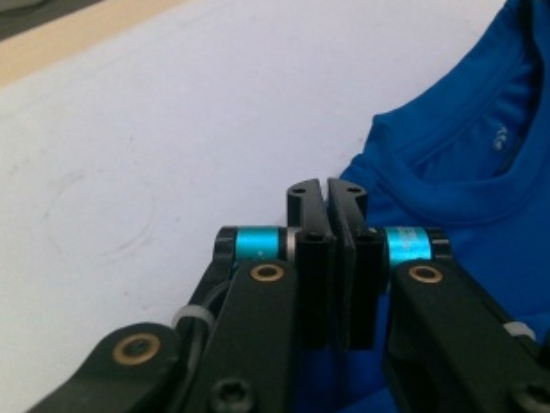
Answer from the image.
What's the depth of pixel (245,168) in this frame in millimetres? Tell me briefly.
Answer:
204 mm.
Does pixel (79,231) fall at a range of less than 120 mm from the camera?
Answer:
No
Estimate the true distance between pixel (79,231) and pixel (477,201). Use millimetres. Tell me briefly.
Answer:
I'd say 190 mm.
